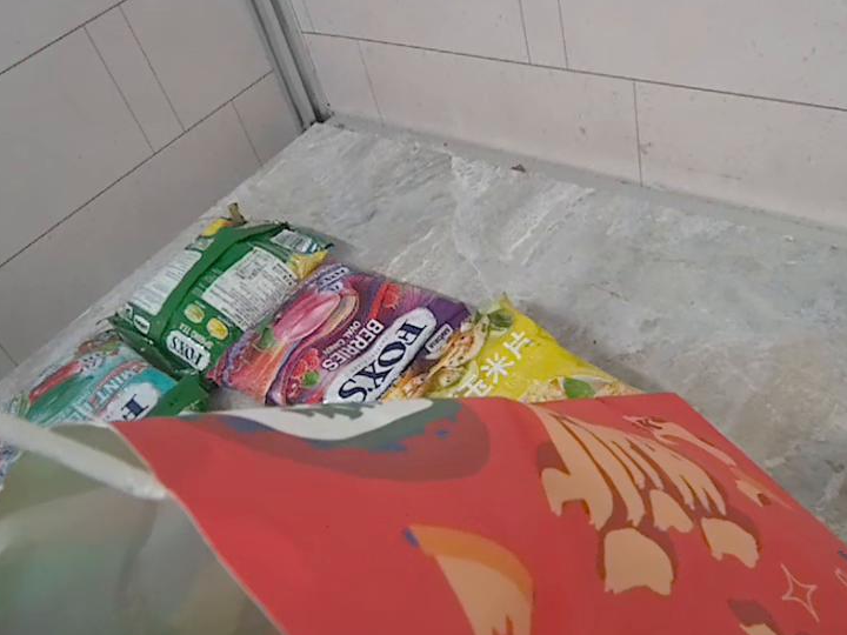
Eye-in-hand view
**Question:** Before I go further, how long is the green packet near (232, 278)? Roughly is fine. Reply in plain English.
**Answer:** close to 144 millimeters

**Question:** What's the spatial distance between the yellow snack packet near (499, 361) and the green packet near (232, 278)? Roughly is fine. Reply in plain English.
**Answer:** About 261 millimeters, straight-line.

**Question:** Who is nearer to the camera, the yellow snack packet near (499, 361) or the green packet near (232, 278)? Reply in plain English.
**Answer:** Looks like the yellow snack packet.

